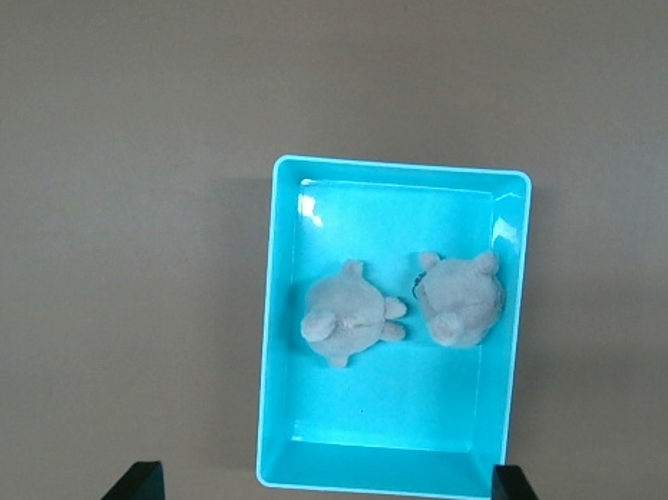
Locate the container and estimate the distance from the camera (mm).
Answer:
[277,324], 574 mm

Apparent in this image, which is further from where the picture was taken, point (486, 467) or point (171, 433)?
point (171, 433)

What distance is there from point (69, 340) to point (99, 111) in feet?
0.859

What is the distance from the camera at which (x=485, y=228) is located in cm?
62.1

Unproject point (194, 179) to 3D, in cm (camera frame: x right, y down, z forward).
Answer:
(-15.5, -7.8, 63.6)

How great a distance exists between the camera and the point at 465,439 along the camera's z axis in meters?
0.624

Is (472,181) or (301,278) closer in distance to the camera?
(472,181)

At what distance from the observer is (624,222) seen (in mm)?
611

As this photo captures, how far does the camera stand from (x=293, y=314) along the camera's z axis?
2.076 feet

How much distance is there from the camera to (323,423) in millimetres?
633

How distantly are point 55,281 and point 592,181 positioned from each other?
61.9 cm

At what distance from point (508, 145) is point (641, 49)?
7.11 inches

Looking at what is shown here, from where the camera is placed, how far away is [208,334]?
638 millimetres

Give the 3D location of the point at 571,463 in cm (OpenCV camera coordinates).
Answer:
(27.7, 24.9, 61.7)

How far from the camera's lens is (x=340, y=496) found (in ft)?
2.073

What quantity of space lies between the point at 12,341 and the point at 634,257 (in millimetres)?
718

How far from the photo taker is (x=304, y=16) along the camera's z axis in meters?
0.628

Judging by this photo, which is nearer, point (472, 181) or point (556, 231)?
point (472, 181)
